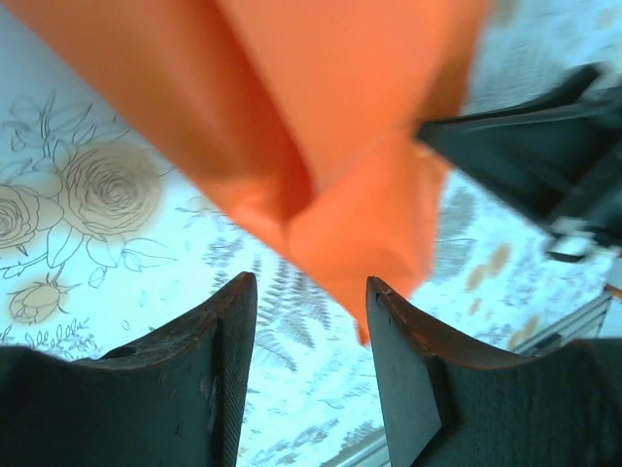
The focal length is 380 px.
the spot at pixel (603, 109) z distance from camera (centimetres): 18.3
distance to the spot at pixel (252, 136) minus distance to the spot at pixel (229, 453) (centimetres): 8.0
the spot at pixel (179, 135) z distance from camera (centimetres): 16.8
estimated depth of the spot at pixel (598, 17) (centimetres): 35.0
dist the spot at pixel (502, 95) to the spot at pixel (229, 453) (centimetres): 32.0
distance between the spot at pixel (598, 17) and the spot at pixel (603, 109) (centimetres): 25.1
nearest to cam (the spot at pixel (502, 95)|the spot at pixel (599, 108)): spot at pixel (599, 108)
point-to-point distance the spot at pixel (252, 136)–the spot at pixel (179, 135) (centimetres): 3.4
